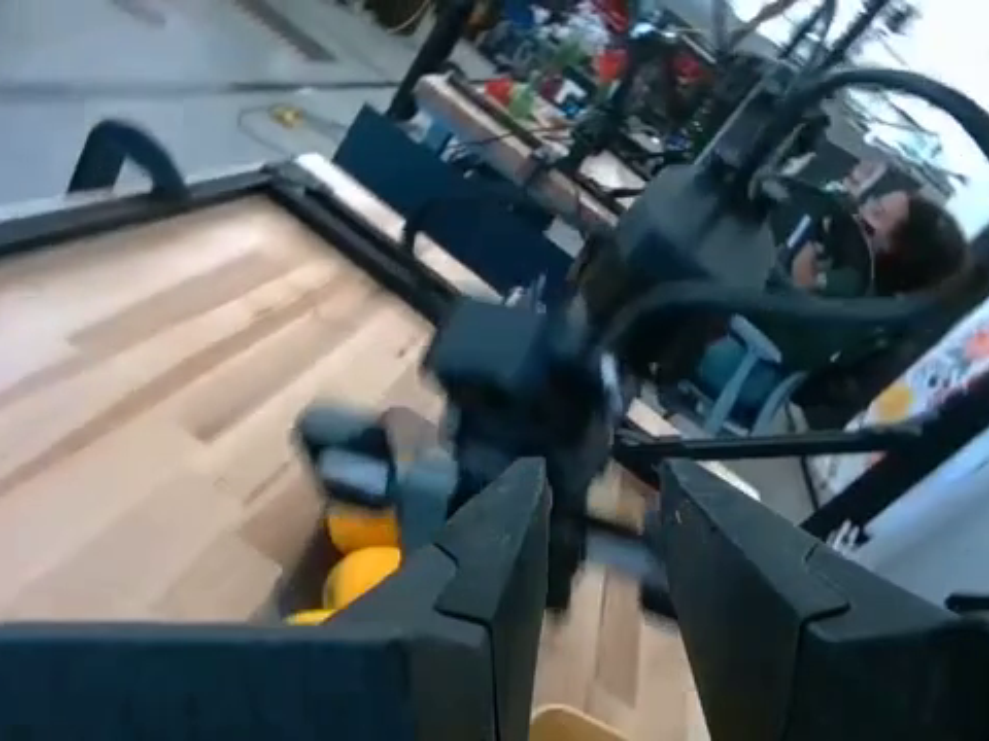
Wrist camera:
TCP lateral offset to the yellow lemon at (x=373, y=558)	Left: 114 mm.
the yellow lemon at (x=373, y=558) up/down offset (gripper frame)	Down: 177 mm.
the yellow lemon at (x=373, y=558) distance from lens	388 mm.
